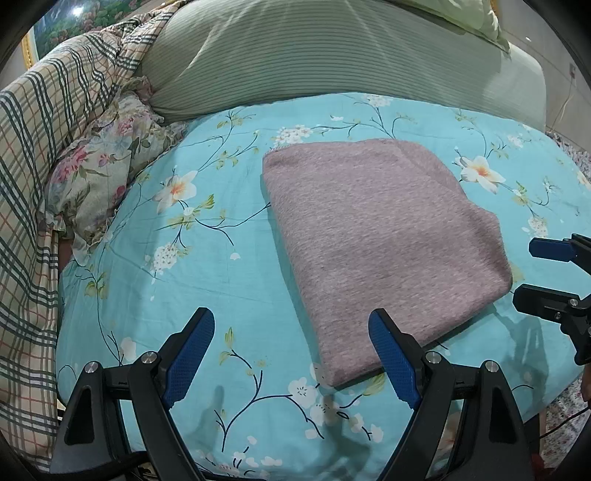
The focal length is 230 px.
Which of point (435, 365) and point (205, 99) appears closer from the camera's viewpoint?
point (435, 365)

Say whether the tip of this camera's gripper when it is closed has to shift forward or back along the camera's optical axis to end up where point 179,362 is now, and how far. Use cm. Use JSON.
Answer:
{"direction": "back", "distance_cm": 5.7}

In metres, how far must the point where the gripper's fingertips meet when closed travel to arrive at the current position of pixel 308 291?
0.064

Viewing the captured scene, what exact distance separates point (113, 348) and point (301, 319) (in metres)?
0.245

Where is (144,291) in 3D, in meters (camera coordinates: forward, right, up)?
(0.256, -0.194, -0.056)

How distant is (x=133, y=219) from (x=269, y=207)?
0.269 m

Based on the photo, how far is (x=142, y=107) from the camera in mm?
405

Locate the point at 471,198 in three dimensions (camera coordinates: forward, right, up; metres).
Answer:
(0.273, 0.287, 0.081)

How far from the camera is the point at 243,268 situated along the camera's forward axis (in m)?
0.258

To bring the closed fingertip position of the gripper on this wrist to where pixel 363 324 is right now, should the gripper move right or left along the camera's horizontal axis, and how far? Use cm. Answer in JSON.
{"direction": "right", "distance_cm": 5.8}

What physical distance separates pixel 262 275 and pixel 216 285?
0.055 m

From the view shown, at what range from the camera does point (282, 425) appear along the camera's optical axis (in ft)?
0.494

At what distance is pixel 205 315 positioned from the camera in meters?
0.107

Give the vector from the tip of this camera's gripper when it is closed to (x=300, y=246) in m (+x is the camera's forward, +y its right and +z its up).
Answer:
(0.082, 0.009, 0.037)

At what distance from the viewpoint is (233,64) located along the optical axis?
0.398m

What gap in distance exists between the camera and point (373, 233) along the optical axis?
20.3 centimetres

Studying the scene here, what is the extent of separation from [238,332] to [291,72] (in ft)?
1.780

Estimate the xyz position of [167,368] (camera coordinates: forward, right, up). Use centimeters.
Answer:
(6.6, -4.5, -4.3)

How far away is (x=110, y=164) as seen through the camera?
0.357m

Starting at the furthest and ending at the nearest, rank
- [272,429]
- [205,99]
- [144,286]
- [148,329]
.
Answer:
1. [205,99]
2. [144,286]
3. [148,329]
4. [272,429]

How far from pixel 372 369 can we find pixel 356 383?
0.082 ft

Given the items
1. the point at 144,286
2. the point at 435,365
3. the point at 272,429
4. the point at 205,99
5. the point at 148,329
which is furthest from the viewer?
the point at 205,99

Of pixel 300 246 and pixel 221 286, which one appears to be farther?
pixel 221 286

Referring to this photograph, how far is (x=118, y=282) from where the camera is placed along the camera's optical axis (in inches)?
10.72

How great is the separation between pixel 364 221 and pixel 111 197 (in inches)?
19.53

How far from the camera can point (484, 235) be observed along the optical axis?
0.584ft
